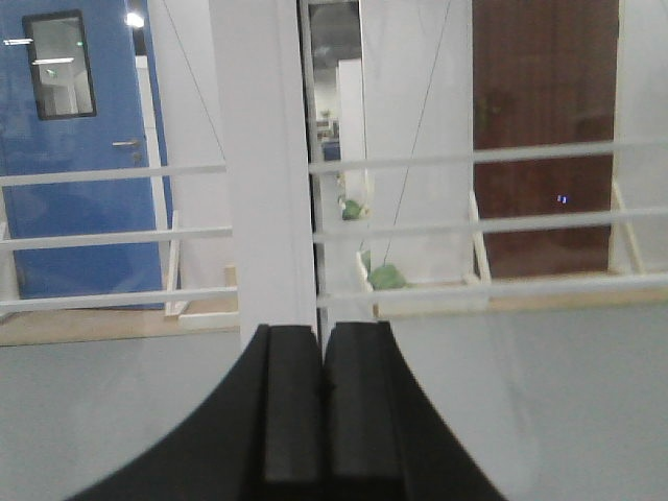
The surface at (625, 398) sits 561 mm from the camera.
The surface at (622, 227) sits 505 mm from the camera.
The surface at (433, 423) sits 82 mm from the camera.
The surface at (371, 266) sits 537 mm from the camera.
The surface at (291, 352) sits 99 mm from the camera.
